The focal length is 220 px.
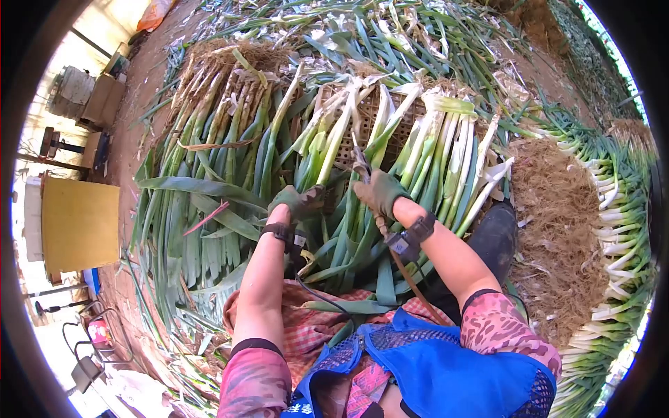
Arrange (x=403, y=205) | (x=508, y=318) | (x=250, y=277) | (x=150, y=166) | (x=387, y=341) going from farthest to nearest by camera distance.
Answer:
(x=150, y=166)
(x=403, y=205)
(x=250, y=277)
(x=387, y=341)
(x=508, y=318)

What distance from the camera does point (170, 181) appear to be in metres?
0.431

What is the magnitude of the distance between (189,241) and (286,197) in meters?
0.310

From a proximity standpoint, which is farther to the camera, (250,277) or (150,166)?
(150,166)

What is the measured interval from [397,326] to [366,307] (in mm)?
113

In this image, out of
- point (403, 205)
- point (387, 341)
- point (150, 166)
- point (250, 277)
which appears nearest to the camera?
point (387, 341)

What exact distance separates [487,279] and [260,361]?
36.5 cm

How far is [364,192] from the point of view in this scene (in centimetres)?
40.7

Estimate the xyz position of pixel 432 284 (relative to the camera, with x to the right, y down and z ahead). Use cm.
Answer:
(20.0, 15.0, 41.2)

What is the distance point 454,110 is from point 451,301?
0.534 m

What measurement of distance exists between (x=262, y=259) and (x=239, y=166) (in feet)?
1.026

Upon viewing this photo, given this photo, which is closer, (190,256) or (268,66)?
(190,256)

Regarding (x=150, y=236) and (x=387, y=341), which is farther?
(x=150, y=236)

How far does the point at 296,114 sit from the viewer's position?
1.930 feet

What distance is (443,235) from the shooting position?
333mm

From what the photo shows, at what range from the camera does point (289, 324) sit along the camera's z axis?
0.369 metres

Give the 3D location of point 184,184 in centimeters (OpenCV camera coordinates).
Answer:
(-39.5, -7.8, 44.0)

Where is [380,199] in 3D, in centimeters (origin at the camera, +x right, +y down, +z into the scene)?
(7.5, -2.7, 38.5)

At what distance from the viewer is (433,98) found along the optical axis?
0.515m

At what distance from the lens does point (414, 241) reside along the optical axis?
1.187 ft

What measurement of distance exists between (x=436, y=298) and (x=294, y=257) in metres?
0.324

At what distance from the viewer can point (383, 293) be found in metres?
0.441

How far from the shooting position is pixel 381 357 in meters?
0.214
